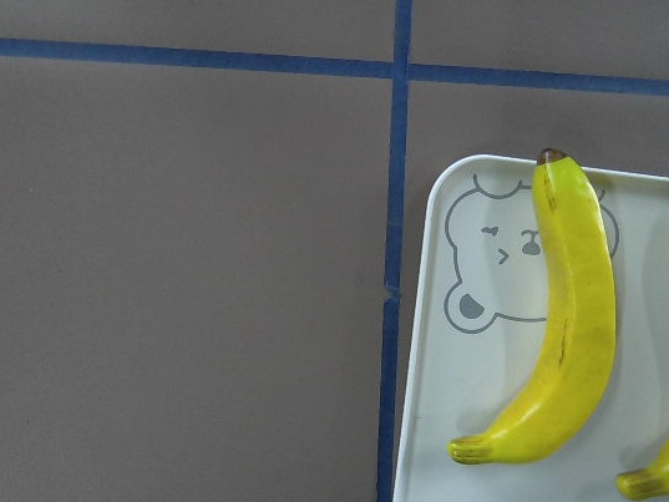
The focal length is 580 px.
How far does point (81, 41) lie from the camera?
13.29 inches

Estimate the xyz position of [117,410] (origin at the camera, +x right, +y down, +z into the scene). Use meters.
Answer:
(-0.130, 0.096, 0.352)

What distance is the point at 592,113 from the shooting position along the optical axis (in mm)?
359

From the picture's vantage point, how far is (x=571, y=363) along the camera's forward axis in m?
0.333

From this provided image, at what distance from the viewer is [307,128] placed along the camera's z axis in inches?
13.73

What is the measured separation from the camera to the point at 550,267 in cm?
35.4

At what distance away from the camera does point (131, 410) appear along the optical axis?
0.353 metres

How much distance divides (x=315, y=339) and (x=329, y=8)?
0.654ft

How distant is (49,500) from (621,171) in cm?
40.6

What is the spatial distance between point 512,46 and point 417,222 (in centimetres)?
12.3

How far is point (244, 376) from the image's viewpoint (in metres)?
0.356

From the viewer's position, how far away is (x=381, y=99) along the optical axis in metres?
0.350

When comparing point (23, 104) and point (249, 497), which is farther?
point (249, 497)

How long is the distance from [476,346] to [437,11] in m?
0.207

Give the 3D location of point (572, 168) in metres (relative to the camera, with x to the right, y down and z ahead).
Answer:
(0.135, -0.047, 0.325)

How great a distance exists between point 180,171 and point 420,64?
15.8cm

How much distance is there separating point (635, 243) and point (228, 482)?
0.298 m

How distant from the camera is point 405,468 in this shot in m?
0.358

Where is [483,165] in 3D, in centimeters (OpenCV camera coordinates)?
(9.2, -5.3, 35.3)
